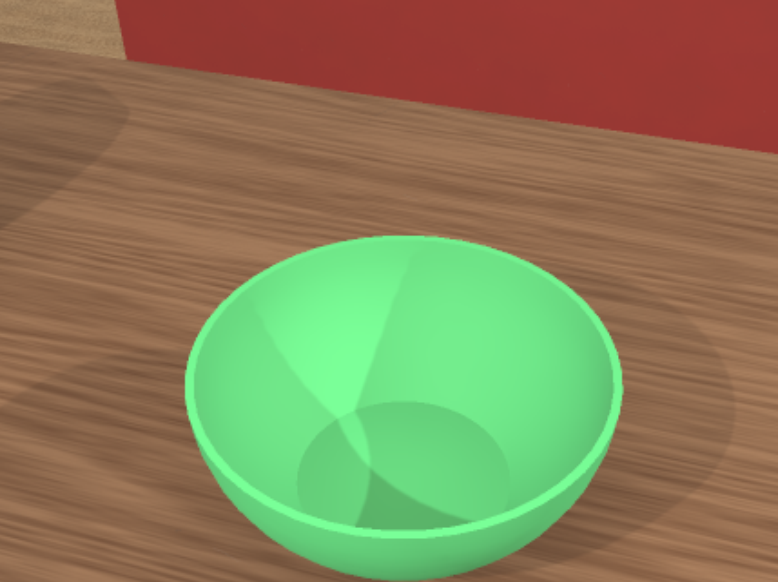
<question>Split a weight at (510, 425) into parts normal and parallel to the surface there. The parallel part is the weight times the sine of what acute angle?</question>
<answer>45°</answer>
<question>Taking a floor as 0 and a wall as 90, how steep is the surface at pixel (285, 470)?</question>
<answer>44°</answer>
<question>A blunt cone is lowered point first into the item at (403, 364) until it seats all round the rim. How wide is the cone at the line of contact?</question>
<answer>106 mm</answer>
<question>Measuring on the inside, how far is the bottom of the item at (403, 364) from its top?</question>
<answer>44 mm</answer>
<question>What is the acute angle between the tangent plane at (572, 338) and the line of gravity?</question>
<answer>12°</answer>
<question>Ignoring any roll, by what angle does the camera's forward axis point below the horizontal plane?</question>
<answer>39°</answer>
